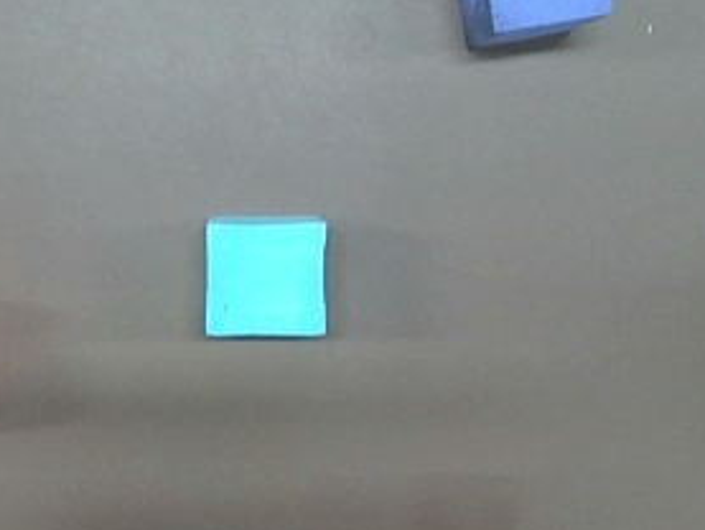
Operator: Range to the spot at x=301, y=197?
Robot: Looks like 561 mm.
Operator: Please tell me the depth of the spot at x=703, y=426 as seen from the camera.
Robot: 602 mm, roughly.
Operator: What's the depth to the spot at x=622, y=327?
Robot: It's roughly 590 mm from the lens.
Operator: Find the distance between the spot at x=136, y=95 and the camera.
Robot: It's roughly 545 mm from the lens.
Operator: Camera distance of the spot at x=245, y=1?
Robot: It's 548 mm away.
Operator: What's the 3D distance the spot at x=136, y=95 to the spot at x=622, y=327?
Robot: About 305 mm, straight-line.
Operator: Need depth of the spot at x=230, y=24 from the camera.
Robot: Around 547 mm.
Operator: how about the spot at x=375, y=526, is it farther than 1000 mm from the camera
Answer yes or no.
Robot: No.
